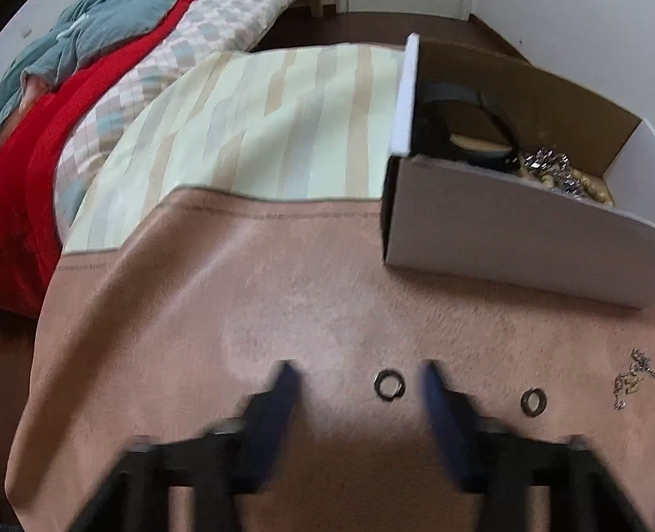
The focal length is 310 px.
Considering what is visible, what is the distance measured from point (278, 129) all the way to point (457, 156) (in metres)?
0.110

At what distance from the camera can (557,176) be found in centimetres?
15.9

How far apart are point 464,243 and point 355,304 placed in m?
0.055

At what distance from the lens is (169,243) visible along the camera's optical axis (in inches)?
5.63

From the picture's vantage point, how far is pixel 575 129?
14.3 cm

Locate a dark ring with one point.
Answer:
(389, 384)

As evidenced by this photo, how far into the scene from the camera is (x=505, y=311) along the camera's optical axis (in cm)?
12.7

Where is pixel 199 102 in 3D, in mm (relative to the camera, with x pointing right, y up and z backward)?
(-121, 152, -237)

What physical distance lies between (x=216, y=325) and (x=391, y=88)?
0.676 ft

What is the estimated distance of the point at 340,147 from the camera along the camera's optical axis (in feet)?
0.599

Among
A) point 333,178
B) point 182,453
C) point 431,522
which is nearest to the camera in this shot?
point 182,453

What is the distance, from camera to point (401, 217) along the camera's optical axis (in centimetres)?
10.9

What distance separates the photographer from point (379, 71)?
218 millimetres

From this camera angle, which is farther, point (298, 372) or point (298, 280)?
point (298, 280)

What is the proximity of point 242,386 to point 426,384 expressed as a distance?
0.078m

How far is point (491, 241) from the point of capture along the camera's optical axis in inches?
4.21

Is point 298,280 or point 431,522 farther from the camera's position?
point 298,280

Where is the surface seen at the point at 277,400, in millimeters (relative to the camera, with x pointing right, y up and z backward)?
(-18, -45, -95)
